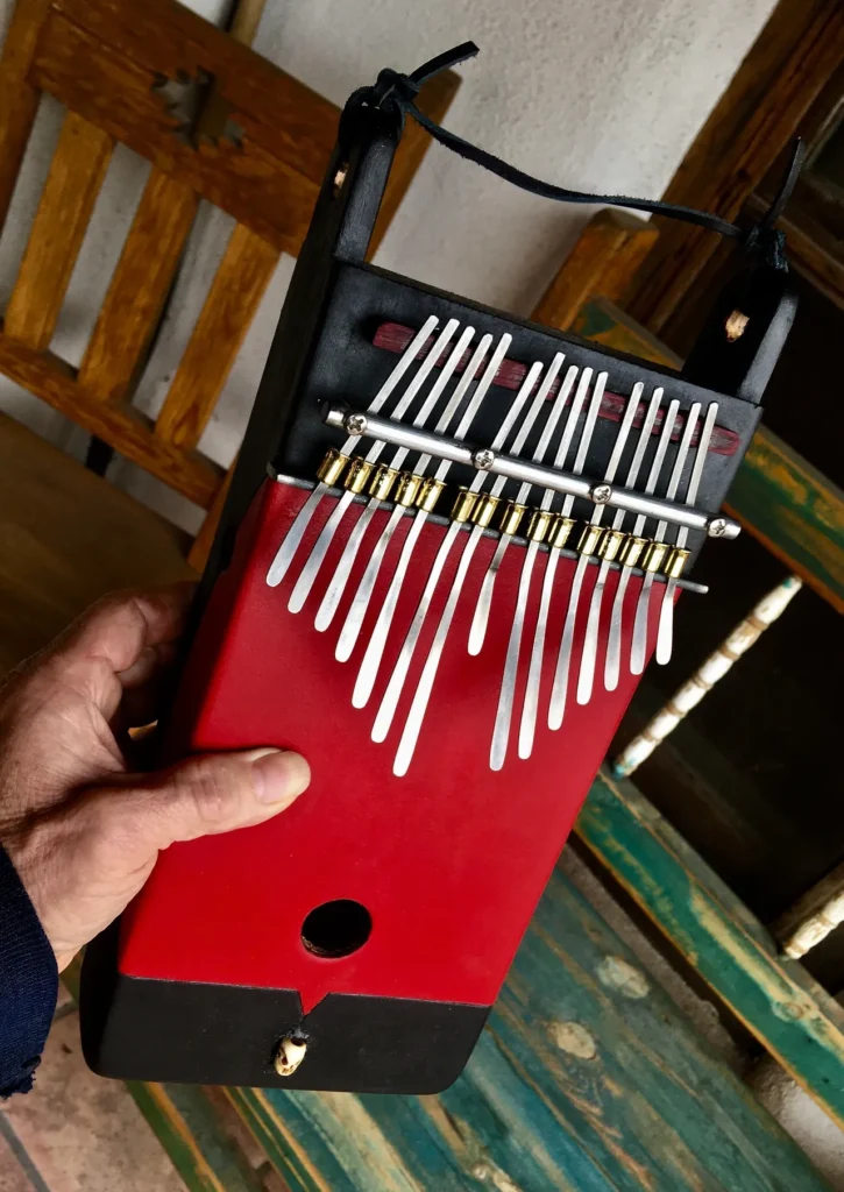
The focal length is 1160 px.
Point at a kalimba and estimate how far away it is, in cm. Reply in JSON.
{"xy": [418, 652], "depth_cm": 34.6}
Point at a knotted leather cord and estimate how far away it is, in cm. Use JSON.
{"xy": [404, 106], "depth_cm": 31.4}
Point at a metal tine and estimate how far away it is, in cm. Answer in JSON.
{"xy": [455, 588], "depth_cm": 33.2}
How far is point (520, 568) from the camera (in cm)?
33.7
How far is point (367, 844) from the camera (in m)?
0.37
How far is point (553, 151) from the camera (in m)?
0.49
